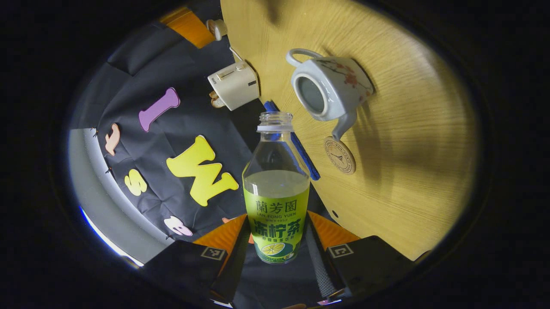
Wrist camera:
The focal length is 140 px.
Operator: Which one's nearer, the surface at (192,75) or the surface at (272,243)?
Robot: The surface at (272,243).
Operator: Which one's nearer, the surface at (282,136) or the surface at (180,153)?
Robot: The surface at (282,136).
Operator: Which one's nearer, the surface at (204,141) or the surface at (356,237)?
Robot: The surface at (356,237).
